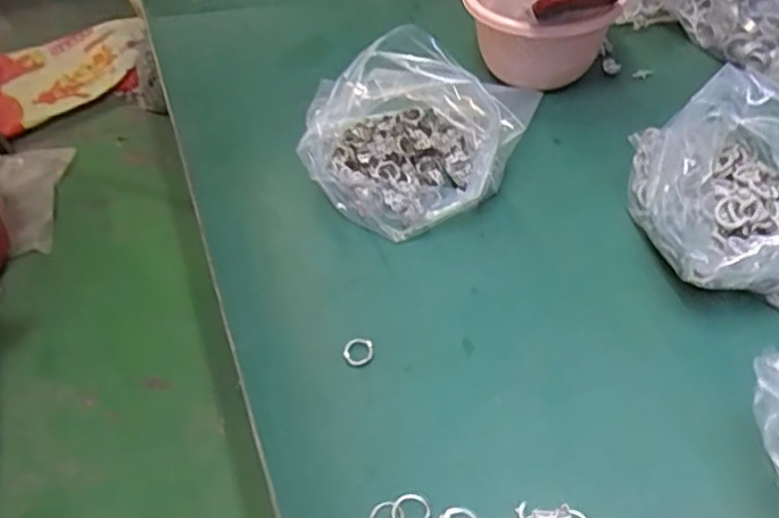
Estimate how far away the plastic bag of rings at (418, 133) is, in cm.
55.6
